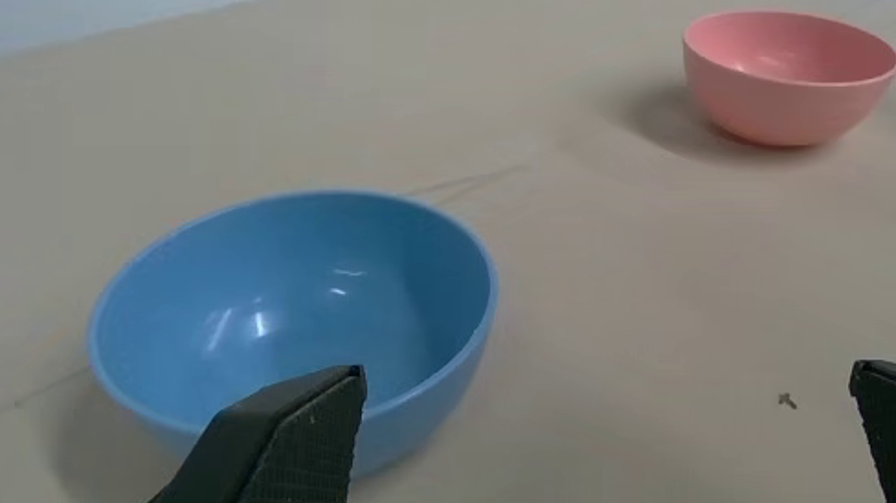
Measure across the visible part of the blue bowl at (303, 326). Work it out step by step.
True span: about 13.3 cm
Opposite edges: (99, 295), (482, 354)
Apparent span = sqrt((482 - 99)^2 + (354 - 295)^2) = 388 px
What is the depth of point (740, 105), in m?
0.414
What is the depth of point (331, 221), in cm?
29.5
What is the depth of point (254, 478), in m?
0.068
